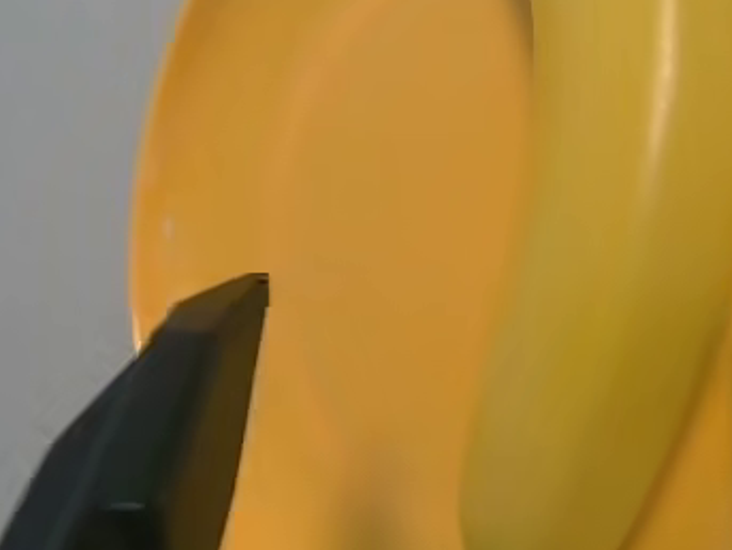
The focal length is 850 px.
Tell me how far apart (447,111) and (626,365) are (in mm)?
77

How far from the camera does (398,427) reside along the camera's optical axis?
18.5 centimetres

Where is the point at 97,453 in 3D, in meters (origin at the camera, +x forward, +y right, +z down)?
(0.087, -0.027, 0.018)

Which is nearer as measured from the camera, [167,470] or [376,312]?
[167,470]

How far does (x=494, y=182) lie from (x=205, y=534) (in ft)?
0.325

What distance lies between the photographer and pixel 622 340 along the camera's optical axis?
0.422ft

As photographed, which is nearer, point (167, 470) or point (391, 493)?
point (167, 470)

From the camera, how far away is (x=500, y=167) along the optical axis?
171 mm

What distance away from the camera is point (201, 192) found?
23.4 cm

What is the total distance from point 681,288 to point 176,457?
81 millimetres

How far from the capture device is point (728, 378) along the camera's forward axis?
0.137 meters

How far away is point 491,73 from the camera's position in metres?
0.174

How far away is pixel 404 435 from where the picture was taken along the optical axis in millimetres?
183

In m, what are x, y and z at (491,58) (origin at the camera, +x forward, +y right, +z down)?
(0.175, 0.026, -0.045)

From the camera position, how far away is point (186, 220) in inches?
9.31

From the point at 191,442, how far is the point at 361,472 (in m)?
0.105

